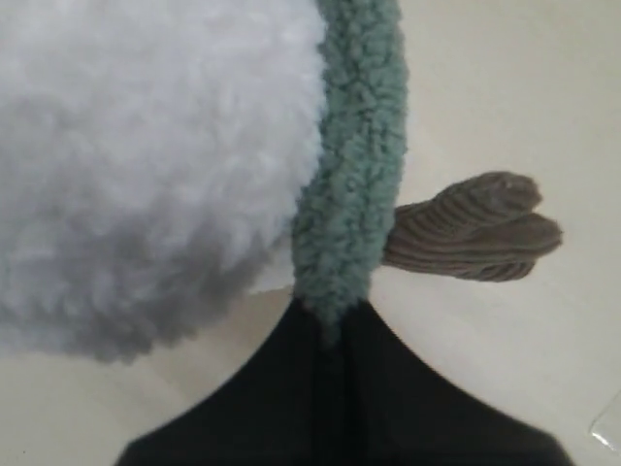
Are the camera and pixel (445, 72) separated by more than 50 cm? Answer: no
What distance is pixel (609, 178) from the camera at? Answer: 24.8 cm
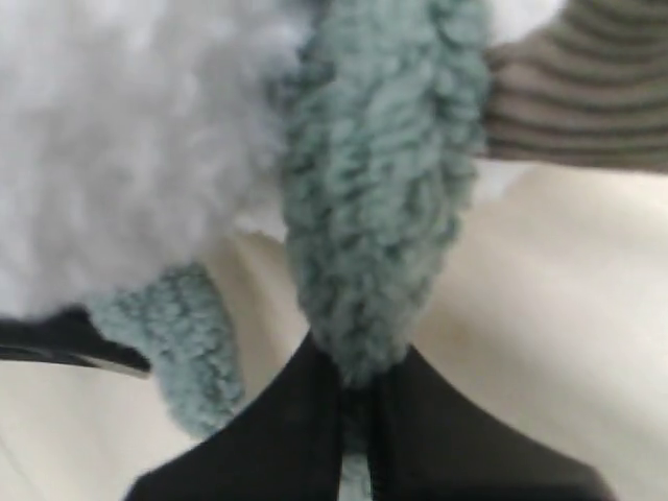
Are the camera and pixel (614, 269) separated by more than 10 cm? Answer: yes
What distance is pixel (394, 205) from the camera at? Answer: 7.8 cm
